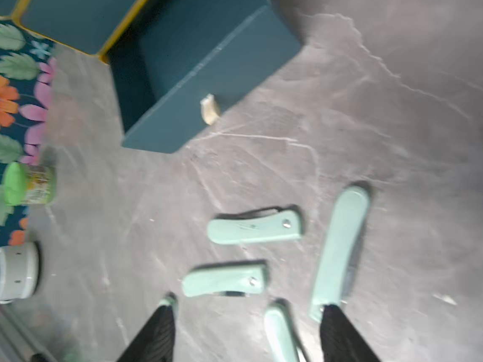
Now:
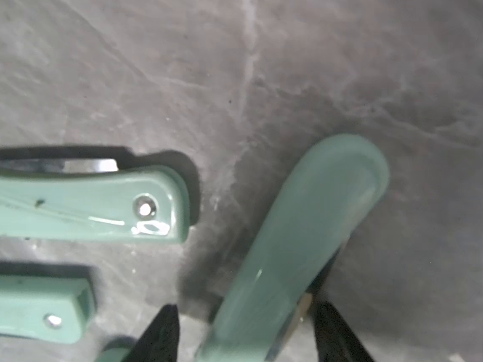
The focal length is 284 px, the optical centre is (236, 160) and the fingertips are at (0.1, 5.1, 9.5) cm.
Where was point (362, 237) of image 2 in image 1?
[373, 230]
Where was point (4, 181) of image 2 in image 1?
[242, 220]
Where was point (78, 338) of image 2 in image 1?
[261, 291]
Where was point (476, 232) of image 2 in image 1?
[423, 221]
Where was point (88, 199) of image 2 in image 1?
[268, 223]
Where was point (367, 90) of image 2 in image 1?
[358, 171]
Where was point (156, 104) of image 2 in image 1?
[289, 189]
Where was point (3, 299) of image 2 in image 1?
[235, 271]
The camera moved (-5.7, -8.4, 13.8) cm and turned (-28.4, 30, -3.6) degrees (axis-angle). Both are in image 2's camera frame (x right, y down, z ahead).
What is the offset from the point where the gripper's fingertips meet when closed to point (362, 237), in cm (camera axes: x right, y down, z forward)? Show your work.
In image 1: (373, 230)
Lens distortion: small
With the camera's turn undone = (373, 230) rotated by (28.4, -30, 3.6) degrees = (213, 86)
Shift in y = 86 - 237 = -151 px
Pixels from centre = 86 - 160 = -74 px
Depth = (focal length * move down - pixels from centre * move ahead) / shift = (284 * (-8.4) - (-74) * 13.8) / (-151) = (-2385.6 - (-1021.2)) / (-151) = -1364.4 / (-151) = 9.0 cm
Right of the camera ~ 4.0 cm
Down from the camera ~ 2.3 cm
Offset = (right, down, depth) - fingertips = (4.0, 2.3, 9.0) - (0.1, 5.1, 9.5) = (3.9, -2.8, -0.5) cm
Would the fingertips close on that exact spot? no
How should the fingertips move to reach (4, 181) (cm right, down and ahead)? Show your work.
In image 1: (242, 220)
Lens distortion: small, but non-square pixels can throw off triangulation
Depth ~ 8.6 cm
Right of the camera = (x - centre x) * depth / focal length = (4 - 236) * 8.6 / 284 = -7.0 cm
Down from the camera = (y - centre y) * depth / focal length = (181 - 160) * 8.6 / 284 = 0.6 cm
Offset = (right, down, depth) - fingertips = (-7.0, 0.6, 8.6) - (0.1, 5.1, 9.5) = (-7.1, -4.5, -0.9) cm
Would the fingertips close on that exact spot? no
